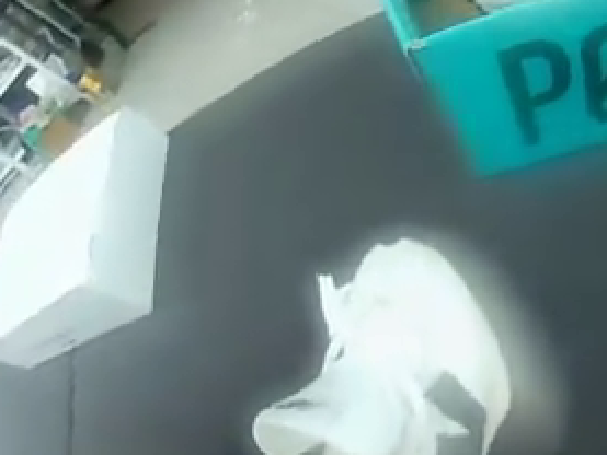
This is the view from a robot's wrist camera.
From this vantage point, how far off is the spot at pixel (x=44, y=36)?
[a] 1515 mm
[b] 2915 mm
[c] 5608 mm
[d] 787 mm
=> b
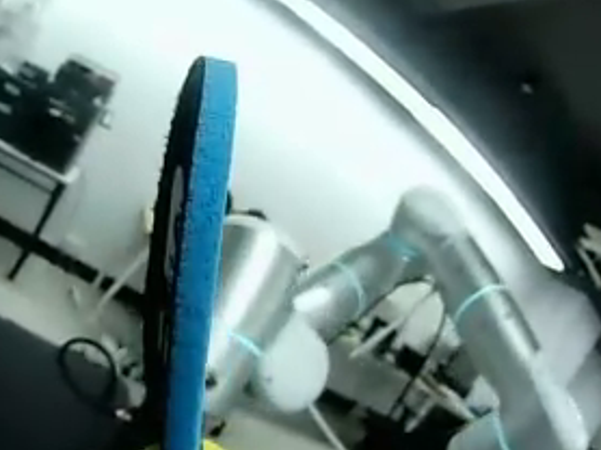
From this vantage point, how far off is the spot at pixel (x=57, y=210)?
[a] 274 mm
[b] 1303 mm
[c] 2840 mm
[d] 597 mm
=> c
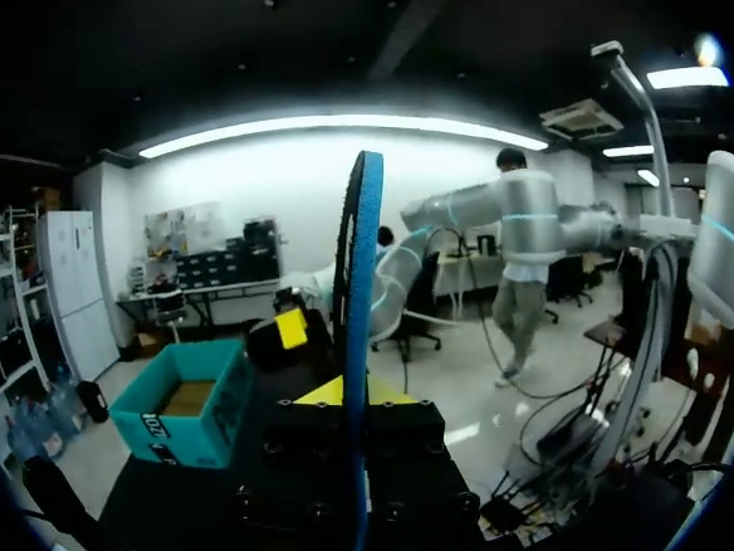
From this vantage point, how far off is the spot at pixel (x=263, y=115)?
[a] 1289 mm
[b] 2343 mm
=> b
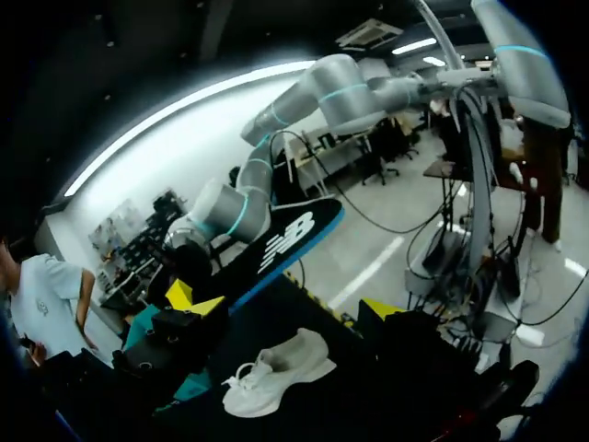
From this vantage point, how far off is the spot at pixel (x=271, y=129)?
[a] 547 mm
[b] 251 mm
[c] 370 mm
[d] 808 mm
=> a
